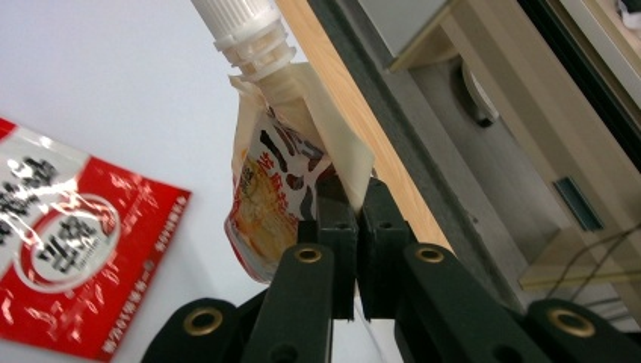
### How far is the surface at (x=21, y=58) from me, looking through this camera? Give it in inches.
I'd say 12.6 inches.

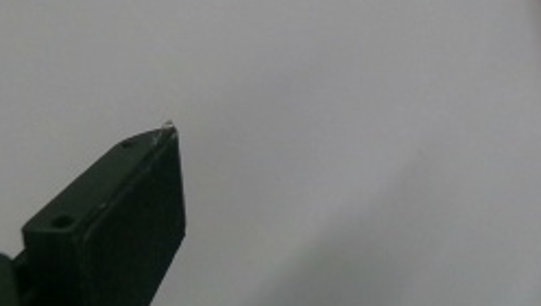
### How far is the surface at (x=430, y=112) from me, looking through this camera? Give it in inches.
I'd say 6.7 inches.

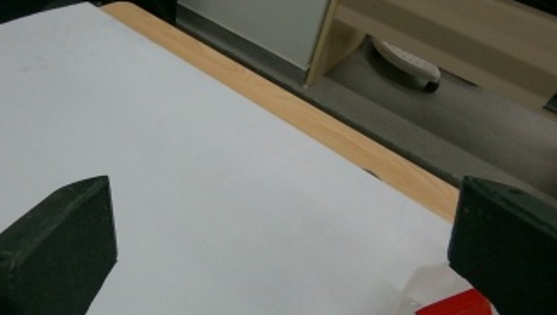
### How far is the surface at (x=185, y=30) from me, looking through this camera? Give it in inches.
I'd say 72.0 inches.

